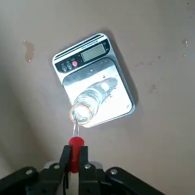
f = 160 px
**Question:** How far are the electronic balance near x=95, y=53 and the surface at x=134, y=54 from each other? Answer in mm. Roughly is fine.
**Answer:** Approximately 93 mm

**Question:** Quick one: depth of the electronic balance near x=95, y=53? Answer in mm. Roughly is fine.
**Answer:** Approximately 366 mm

**Question:** Estimate depth: the surface at x=156, y=112. Answer in mm. Roughly is fine.
**Answer:** Approximately 408 mm

**Question:** How far is the surface at x=173, y=13 from where the picture was taken? Answer in mm. Roughly is fine.
**Answer:** Approximately 343 mm

**Question:** delta depth the surface at x=186, y=171 vs the surface at x=119, y=44? Answer in mm. Roughly is fine.
**Answer:** Approximately 70 mm

**Question:** In this picture, how far from the camera is the surface at x=131, y=56? Answer in mm. Roughly is fine.
**Answer:** Approximately 377 mm

**Question:** What distance is the surface at x=134, y=54 from the camera at? Answer in mm. Roughly is fine.
**Answer:** Approximately 375 mm

